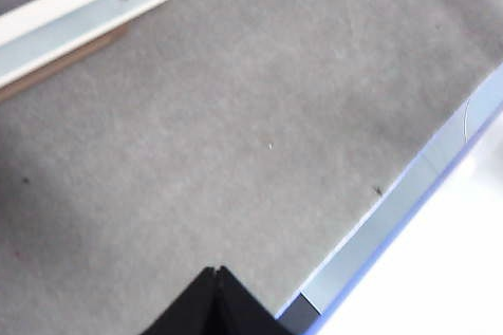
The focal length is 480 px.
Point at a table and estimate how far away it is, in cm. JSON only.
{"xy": [187, 143], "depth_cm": 36.6}
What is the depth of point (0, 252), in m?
0.304
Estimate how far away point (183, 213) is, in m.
0.347
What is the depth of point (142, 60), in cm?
37.9
